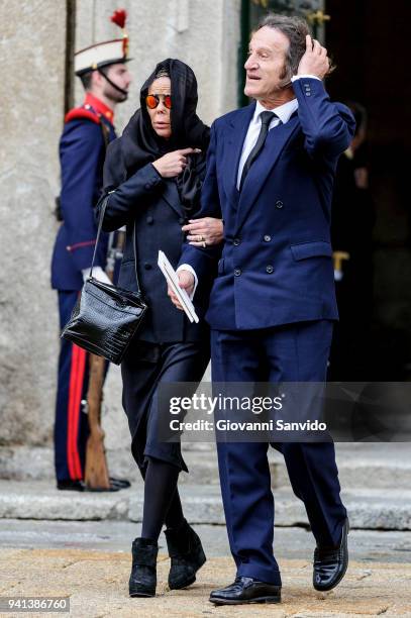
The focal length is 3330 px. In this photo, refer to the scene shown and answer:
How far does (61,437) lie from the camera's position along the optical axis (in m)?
16.2

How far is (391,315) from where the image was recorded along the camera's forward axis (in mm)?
27275

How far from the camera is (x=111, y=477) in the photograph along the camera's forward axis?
16794 mm

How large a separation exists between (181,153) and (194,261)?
53 centimetres

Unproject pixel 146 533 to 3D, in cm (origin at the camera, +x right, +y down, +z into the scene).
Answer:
(-19, 73, 1078)

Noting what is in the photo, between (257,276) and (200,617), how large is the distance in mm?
1278

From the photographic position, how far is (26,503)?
15.6m

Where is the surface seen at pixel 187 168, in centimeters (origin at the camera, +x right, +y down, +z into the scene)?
(-6, -48, 1137)

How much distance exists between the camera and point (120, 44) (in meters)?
16.4

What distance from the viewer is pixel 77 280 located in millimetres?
16099

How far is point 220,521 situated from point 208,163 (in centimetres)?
438

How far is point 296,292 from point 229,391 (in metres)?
0.43

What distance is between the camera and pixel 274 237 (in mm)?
10566

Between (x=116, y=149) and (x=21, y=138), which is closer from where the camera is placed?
(x=116, y=149)

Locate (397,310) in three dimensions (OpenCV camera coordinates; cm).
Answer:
(157, 1, 2732)

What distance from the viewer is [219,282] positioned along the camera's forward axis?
10.8 meters

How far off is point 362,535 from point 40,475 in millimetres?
2963

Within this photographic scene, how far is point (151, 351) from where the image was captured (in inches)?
443

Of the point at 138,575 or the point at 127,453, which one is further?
the point at 127,453

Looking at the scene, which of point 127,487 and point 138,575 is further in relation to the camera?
point 127,487

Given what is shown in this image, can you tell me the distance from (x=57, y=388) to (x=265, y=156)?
239 inches
